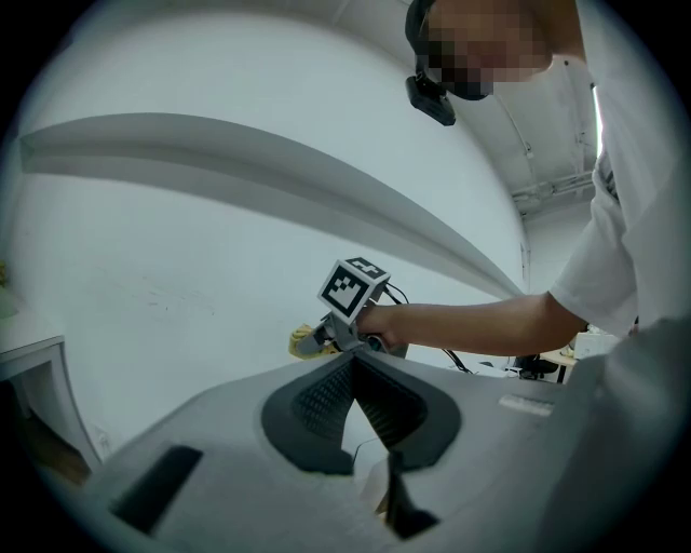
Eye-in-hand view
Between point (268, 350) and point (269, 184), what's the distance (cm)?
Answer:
52.3
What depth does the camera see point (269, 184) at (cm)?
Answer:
46.5
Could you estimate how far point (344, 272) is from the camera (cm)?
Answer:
21.1
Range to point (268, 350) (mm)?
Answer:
427
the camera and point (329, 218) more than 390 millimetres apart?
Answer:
yes
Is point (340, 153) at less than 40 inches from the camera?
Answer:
yes
